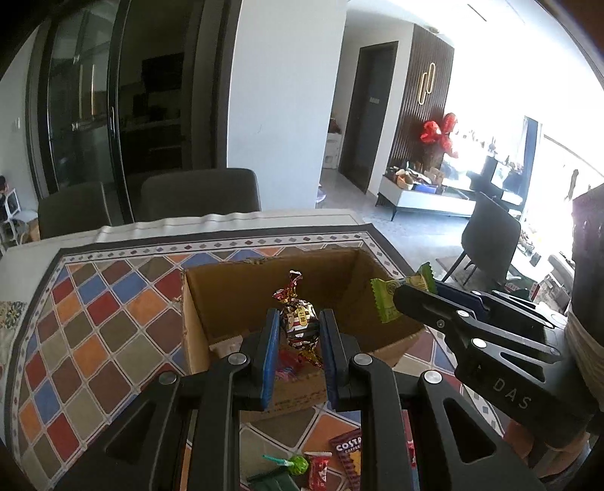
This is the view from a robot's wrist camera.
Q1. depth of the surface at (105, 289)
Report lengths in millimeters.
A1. 358

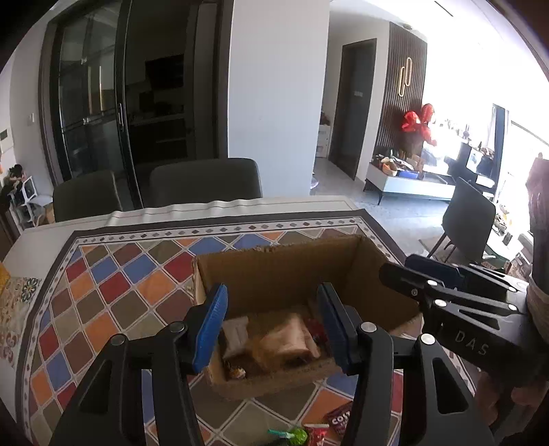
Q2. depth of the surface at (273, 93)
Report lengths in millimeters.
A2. 1074

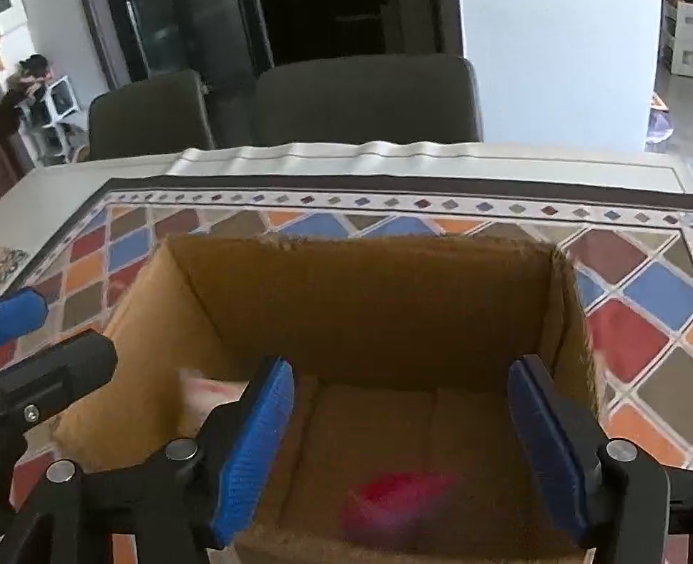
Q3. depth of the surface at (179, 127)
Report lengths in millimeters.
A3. 839

